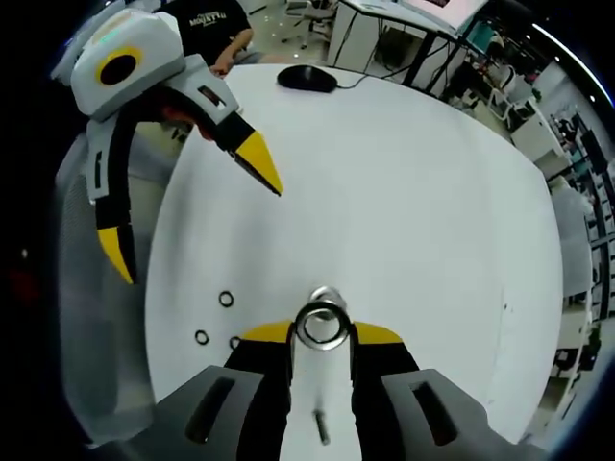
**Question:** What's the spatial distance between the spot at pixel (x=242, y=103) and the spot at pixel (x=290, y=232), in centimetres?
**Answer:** 24.9

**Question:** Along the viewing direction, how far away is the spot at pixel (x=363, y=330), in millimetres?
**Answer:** 96

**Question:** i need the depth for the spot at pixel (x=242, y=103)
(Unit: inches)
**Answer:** 11.1

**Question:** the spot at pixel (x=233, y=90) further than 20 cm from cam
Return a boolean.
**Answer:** true

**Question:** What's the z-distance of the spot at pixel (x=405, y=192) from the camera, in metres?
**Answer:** 0.264

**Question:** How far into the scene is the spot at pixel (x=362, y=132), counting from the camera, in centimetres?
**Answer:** 28.5

